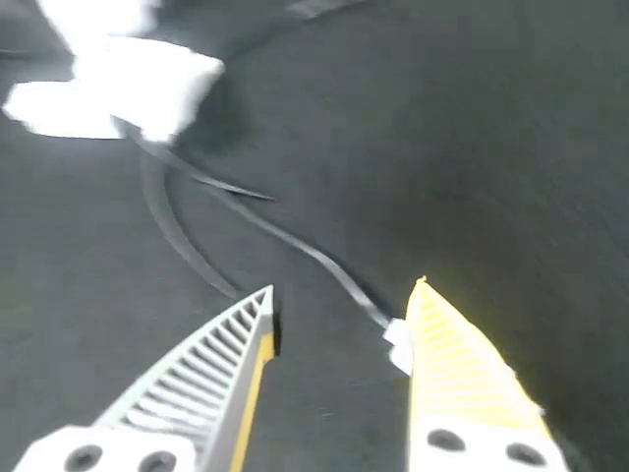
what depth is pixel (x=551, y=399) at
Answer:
22.0 cm
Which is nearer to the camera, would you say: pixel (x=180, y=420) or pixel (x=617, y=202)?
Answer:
Pixel (x=180, y=420)
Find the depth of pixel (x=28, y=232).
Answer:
27.6 cm
